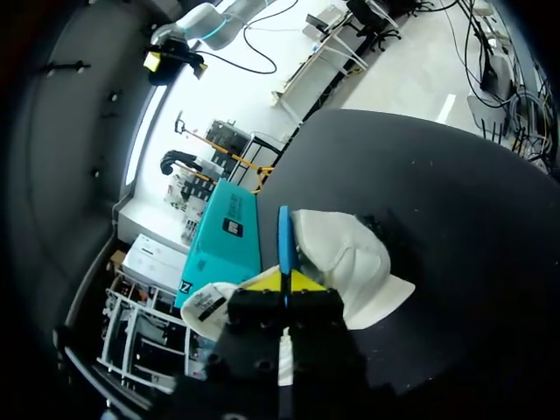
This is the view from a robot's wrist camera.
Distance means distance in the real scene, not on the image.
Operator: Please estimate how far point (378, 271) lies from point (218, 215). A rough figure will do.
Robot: 0.4 metres
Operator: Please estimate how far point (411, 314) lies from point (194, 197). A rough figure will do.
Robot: 3.4 metres
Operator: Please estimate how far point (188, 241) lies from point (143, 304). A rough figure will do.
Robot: 1.6 metres
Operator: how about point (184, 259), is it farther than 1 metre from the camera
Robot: yep
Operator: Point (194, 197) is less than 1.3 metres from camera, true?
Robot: nope
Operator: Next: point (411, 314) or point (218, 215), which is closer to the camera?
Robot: point (411, 314)
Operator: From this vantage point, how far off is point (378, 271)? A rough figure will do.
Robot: 0.1 metres
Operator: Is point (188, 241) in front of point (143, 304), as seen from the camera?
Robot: nope
